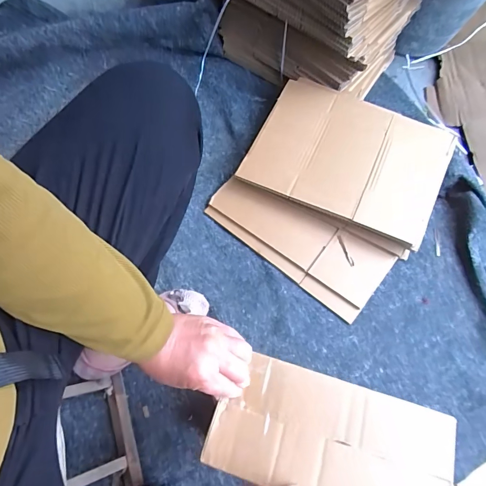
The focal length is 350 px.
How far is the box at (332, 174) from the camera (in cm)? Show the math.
Edges: (263, 125), (437, 196)
Real size ≈ 40.2 cm
Size in pixels = √((437 − 263)² + (196 − 125)²) = 188 px
Depth = focal length × real size / size in pixels = 350 × 40.2 / 188 = 74.8 cm
